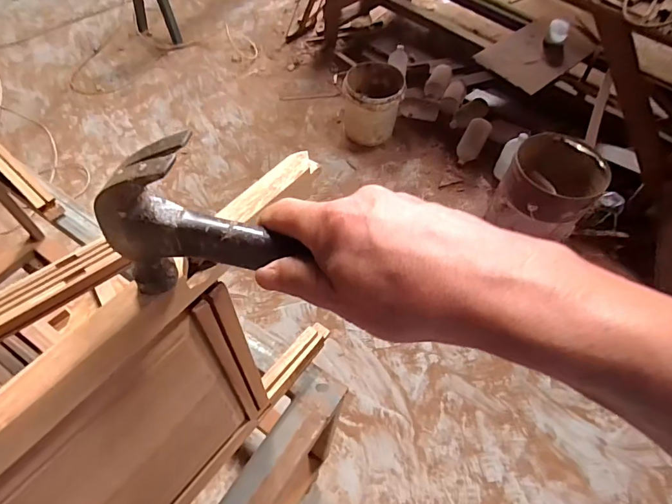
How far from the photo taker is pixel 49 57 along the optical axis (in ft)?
6.768

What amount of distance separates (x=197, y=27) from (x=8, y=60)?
941 millimetres

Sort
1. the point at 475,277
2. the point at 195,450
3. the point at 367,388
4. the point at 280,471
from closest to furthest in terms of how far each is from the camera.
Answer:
the point at 475,277
the point at 195,450
the point at 280,471
the point at 367,388

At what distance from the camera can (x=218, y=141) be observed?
1.842m

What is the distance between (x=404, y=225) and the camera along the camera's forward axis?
0.645ft

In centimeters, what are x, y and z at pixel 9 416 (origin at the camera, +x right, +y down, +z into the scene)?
(-19.8, 10.0, 25.0)

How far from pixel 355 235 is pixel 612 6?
54.88 inches

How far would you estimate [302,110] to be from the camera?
6.393ft

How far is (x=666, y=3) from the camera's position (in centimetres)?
116.6

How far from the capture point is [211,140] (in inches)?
72.46

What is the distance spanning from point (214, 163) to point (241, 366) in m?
1.461

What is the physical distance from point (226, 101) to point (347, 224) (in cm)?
196.2

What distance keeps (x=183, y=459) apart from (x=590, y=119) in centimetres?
184.0

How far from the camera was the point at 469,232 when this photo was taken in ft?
0.638

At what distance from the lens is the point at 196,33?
7.240 ft

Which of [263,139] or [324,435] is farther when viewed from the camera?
[263,139]

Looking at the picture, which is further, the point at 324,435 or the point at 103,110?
the point at 103,110

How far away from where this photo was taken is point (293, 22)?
7.289ft

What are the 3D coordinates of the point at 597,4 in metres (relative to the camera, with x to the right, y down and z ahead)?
(0.702, -0.667, 1.225)

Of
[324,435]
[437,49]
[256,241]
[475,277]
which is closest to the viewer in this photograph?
[475,277]

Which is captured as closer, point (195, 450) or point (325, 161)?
point (195, 450)

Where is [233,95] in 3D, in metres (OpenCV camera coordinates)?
(-0.476, -0.725, 1.985)

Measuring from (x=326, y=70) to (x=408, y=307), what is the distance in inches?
81.05
